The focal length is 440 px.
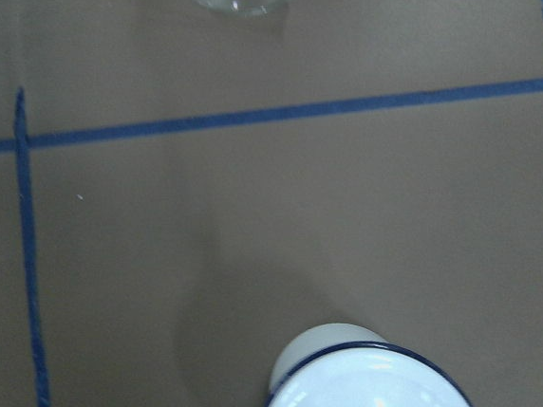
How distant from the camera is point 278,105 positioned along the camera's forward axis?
0.35m

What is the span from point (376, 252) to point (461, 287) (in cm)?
6.8

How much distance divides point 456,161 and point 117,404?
1.040ft

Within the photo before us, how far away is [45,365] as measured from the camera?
33.4 centimetres

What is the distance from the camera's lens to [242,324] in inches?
13.09

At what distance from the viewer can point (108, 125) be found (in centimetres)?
35.2

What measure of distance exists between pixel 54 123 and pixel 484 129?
338 mm

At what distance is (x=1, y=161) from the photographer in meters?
0.35

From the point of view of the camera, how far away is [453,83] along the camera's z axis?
1.140 feet

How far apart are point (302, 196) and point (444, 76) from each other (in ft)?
0.48

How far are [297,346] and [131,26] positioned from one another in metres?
0.28

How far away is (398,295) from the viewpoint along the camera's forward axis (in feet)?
1.09

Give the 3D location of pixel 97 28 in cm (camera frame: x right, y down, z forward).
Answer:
(-14.2, -14.3, 36.2)

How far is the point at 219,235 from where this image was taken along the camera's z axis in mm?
340

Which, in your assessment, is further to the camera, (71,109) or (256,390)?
(71,109)

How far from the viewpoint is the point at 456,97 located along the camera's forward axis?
34.6 centimetres

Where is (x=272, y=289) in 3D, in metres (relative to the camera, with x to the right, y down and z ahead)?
(0.001, 0.066, 0.335)

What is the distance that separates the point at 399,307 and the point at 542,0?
0.27 m

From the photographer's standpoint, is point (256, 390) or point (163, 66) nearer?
point (256, 390)

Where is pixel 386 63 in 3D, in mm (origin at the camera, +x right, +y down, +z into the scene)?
(91, -111, 351)
